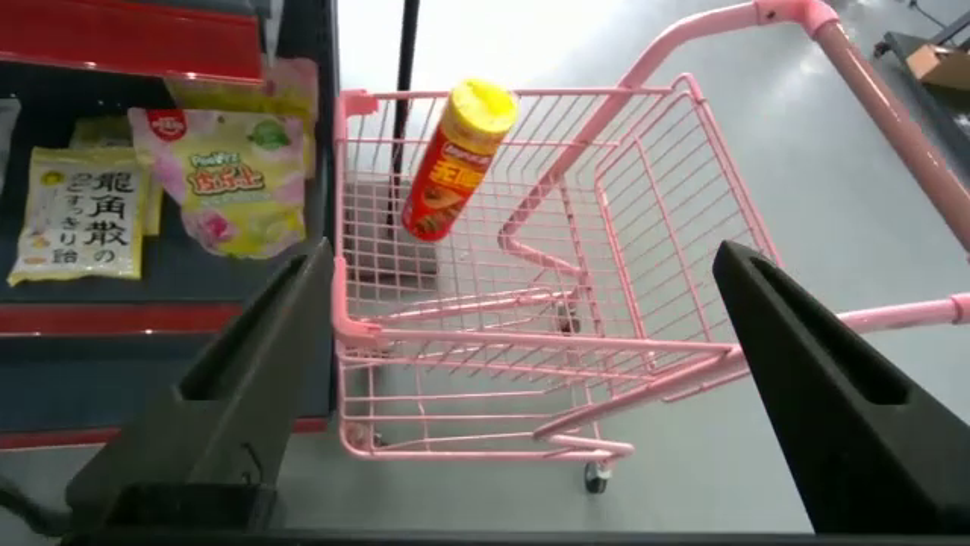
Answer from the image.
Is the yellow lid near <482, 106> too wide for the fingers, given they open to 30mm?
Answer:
yep
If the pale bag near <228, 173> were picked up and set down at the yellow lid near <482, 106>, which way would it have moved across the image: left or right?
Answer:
right
